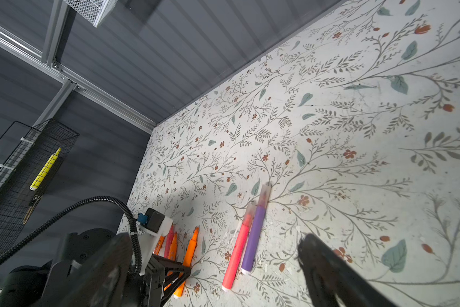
Is the target, the pink pen near (251, 207), left or right of where the fingers are?
[1] left
[2] right

2

What lateral offset separates the purple pen near (255, 232) from the gripper's fingertips?
[1] left 2.6 inches
[2] right 2.6 inches

2

How far past the fingertips, in the pointing direction, is the pink pen near (251, 207)?
[1] 7.0 inches
[2] 14.2 inches

1

